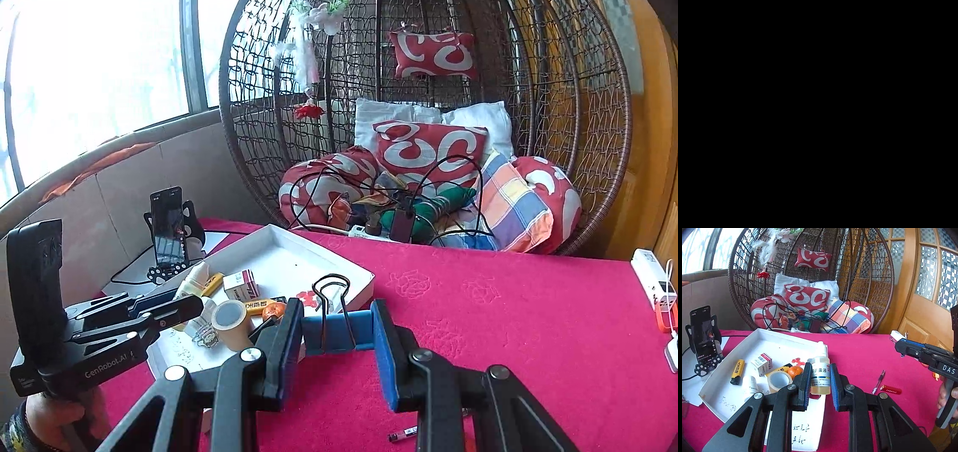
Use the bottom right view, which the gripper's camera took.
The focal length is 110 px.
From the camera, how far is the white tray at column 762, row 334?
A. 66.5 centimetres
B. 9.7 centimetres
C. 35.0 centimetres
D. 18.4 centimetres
C
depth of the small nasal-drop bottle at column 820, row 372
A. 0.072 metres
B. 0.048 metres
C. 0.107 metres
C
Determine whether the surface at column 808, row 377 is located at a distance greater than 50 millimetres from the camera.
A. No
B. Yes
B
